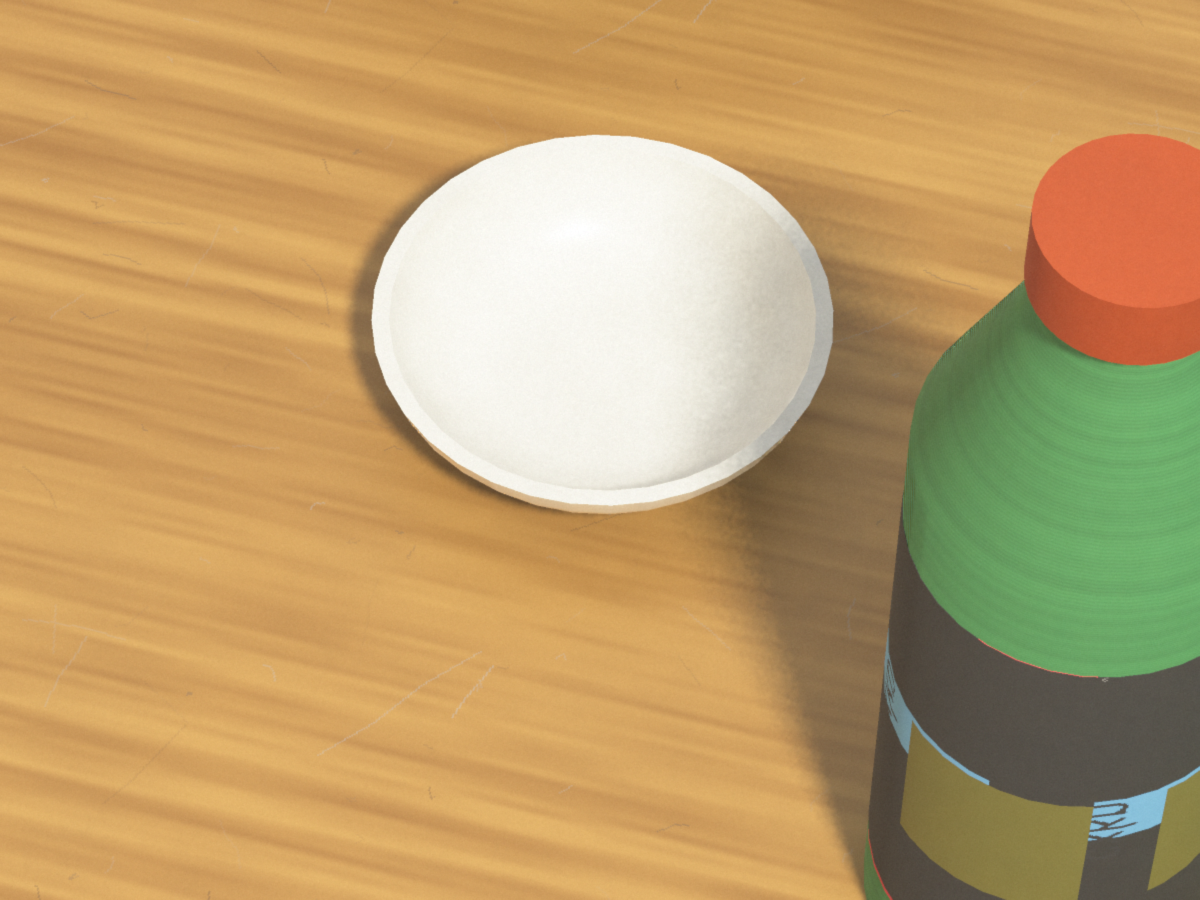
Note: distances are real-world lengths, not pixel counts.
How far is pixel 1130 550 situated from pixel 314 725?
18.6 centimetres

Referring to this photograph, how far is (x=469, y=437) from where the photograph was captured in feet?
2.847

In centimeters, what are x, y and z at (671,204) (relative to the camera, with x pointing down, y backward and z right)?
(-4.4, -89.2, 1.3)

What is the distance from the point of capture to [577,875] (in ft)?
2.711

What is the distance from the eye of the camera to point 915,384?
885 millimetres

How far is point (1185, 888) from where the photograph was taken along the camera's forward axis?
791mm

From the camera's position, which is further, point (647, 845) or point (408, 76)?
point (408, 76)

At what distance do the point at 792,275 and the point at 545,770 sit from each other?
0.102 metres

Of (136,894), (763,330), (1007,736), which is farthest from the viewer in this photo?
(763,330)

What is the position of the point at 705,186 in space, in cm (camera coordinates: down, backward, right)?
(-4.7, -88.8, 1.9)

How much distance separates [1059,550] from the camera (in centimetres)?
70.7

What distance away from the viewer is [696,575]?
861 mm

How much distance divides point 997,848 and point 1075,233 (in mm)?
126

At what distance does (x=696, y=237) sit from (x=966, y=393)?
0.185m

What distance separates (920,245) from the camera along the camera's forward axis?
902 millimetres

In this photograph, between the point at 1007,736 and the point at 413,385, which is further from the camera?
the point at 413,385

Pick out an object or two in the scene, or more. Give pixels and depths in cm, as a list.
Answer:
- bowl (602, 323): 88.6 cm

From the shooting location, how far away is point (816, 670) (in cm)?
85.0
